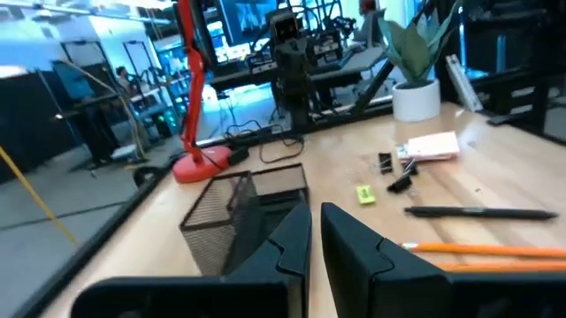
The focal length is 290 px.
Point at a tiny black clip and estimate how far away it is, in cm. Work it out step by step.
Location: (401, 185)
Edges: (391, 192), (409, 178)
Apparent size = sqrt((409 - 391)**2 + (192 - 178)**2) = 23 px
Real size ~ 3.3 cm
Depth = focal length * real size / apparent size = 290 * 3.3 / 23 = 41.6 cm
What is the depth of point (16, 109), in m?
3.580
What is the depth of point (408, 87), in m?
0.644
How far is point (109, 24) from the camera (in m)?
3.933
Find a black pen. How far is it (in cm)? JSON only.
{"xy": [419, 211], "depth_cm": 34.5}
